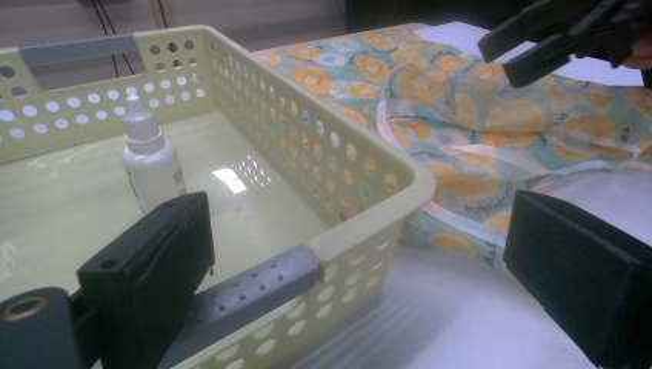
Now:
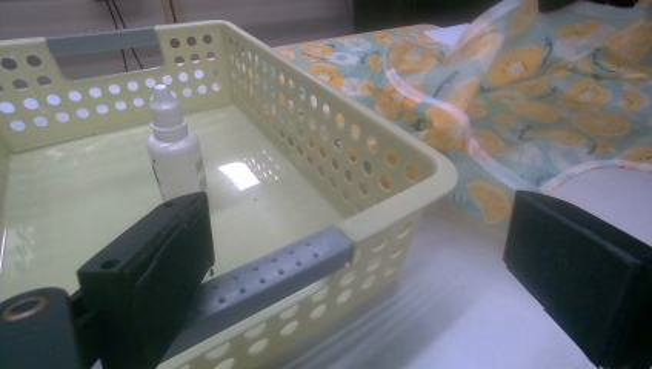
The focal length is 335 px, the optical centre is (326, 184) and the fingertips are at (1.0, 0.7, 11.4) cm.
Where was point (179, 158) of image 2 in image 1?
[155, 170]
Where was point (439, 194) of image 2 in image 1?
[414, 206]
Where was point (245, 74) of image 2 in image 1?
[227, 80]
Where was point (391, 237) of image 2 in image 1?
[369, 250]
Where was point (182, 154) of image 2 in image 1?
[158, 166]
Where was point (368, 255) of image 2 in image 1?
[345, 270]
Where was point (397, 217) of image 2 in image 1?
[370, 233]
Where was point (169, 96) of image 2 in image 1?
[146, 106]
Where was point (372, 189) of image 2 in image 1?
[354, 198]
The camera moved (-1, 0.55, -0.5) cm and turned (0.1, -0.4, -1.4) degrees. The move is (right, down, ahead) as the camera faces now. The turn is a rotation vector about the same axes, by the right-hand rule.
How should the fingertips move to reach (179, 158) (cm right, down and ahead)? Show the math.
Same point in image 1: (155, 170)
Lens distortion: small
With the camera's turn undone = (155, 170) rotated by (-0.1, 0.4, 1.4) degrees = (158, 167)
Disparity in x = 158 − 179 = -21 px
Pixels from centre = 158 − 326 = -168 px
Depth = (focal length × move right − pixels from centre × move ahead) ÷ disparity = (335 × (-1) − (-168) × (-0.5)) ÷ (-21) = (-335 − 84) ÷ (-21) = -419 ÷ (-21) = 20.0 cm
Right of the camera = (x − centre x) × depth ÷ focal length = (179 − 326) × 20.0 ÷ 335 = -8.8 cm
Down from the camera = (y − centre y) × depth ÷ focal length = (158 − 184) × 20.0 ÷ 335 = -1.6 cm
Offset = (right, down, depth) − fingertips = (-8.8, -1.6, 20.0) − (1.0, 0.7, 11.4) = (-9.8, -2.3, 8.6) cm
Between the fingers? no
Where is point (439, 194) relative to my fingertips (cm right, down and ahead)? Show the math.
Same point in image 1: (414, 206)
Lens distortion: small
With the camera's turn undone = (414, 206) rotated by (-0.1, 0.4, 1.4) degrees = (416, 209)
Disparity in x = 416 − 439 = -23 px
Pixels from centre = 416 − 326 = 90 px
Depth = (focal length × move right − pixels from centre × move ahead) ÷ disparity = (335 × (-1) − 90 × (-0.5)) ÷ (-23) = (-335 − (-45)) ÷ (-23) = -290 ÷ (-23) = 12.6 cm
Right of the camera = (x − centre x) × depth ÷ focal length = (439 − 326) × 12.6 ÷ 335 = 4.3 cm
Down from the camera = (y − centre y) × depth ÷ focal length = (194 − 184) × 12.6 ÷ 335 = 0.4 cm
Offset = (right, down, depth) − fingertips = (4.3, 0.4, 12.6) − (1.0, 0.7, 11.4) = (3.3, -0.3, 1.2) cm
Between the fingers? maybe
